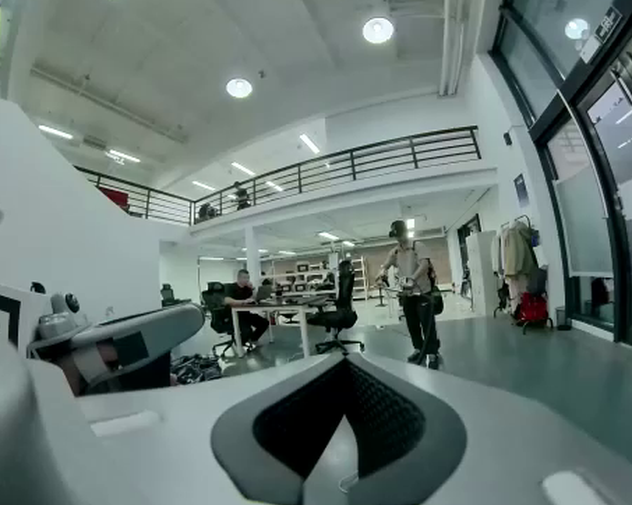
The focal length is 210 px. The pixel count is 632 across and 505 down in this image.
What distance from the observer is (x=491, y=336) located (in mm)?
2022

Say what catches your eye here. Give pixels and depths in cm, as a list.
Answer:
- railed mezzanine (355, 166): 405.4 cm

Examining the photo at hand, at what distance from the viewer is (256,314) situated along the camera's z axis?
10.448 feet

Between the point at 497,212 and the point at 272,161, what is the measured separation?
6.98m

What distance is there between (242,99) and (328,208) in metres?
3.70

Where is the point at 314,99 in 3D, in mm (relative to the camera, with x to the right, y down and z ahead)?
(-138, -3611, 4370)

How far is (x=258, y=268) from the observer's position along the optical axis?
485.4cm

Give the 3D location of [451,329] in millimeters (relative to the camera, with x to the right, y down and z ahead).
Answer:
(2042, 1217, 2707)

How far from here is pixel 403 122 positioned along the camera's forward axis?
369.2cm

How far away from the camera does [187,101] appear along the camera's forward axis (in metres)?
4.38

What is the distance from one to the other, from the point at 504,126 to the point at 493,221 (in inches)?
73.45

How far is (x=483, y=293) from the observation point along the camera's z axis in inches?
125.07

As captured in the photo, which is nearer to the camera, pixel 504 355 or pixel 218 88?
pixel 504 355

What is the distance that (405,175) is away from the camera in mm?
3361

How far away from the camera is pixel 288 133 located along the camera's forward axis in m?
5.90

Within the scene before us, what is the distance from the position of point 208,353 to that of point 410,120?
5608 millimetres

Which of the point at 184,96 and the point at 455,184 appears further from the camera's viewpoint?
the point at 184,96

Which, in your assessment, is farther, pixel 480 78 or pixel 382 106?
pixel 382 106
